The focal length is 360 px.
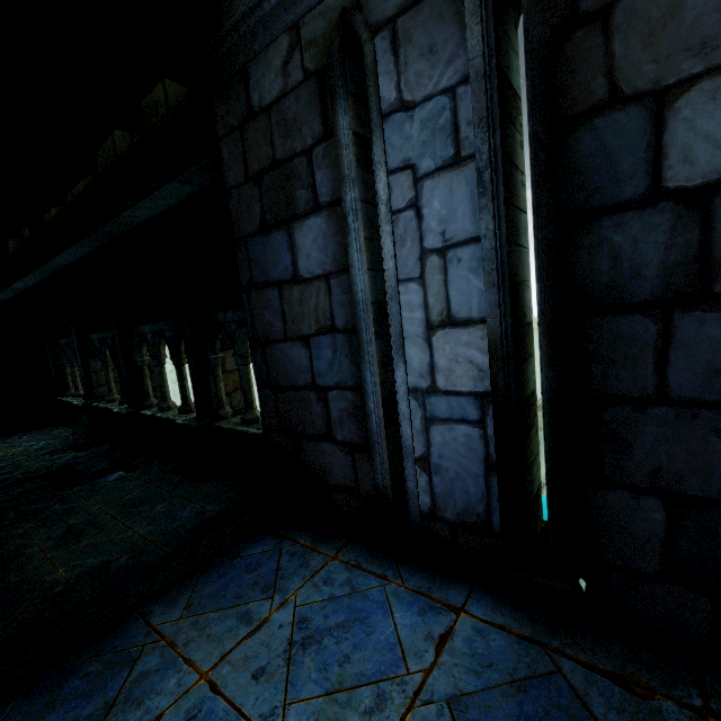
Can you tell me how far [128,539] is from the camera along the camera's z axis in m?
4.99

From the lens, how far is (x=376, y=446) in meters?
2.75

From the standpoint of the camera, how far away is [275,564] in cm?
275

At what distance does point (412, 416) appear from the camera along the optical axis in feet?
8.29

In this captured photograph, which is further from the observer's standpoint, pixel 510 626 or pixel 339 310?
pixel 339 310

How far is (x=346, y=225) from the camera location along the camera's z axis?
257 centimetres

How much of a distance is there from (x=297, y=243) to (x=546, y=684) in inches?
121

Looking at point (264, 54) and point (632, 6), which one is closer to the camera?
point (632, 6)

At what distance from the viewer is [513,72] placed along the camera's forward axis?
2.17 meters

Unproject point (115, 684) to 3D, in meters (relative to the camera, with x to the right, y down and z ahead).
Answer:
(-1.32, 1.74, 1.94)

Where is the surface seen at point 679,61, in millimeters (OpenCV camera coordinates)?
(1307, -1224, 1476)

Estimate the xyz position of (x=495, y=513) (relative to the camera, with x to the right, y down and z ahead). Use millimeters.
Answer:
(853, 967, 2283)

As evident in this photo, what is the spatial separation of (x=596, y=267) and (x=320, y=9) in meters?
2.47

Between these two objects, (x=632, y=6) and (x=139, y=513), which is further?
(x=139, y=513)

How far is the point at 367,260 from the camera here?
259cm

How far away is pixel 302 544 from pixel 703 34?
12.1 ft

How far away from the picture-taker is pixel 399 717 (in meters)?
1.63

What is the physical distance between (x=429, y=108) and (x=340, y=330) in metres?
1.52

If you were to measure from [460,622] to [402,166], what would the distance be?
2752 mm

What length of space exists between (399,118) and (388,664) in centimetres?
310

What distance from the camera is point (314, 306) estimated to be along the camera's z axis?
9.56 feet

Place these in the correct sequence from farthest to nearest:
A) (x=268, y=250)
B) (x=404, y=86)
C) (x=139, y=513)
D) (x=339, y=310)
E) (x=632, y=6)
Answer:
1. (x=139, y=513)
2. (x=268, y=250)
3. (x=339, y=310)
4. (x=404, y=86)
5. (x=632, y=6)

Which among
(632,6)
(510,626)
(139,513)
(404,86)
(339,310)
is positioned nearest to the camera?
(632,6)
